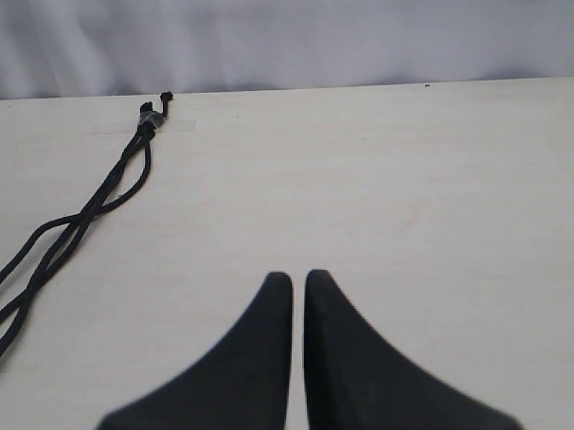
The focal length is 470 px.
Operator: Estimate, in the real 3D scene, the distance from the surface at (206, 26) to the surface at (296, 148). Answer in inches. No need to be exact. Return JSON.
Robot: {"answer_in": 10}
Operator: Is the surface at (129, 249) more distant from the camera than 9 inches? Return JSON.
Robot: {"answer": true}
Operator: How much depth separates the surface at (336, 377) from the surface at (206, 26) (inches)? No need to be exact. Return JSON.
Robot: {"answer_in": 23}
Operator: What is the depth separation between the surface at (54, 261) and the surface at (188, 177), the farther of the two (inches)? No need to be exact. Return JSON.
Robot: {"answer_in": 4}
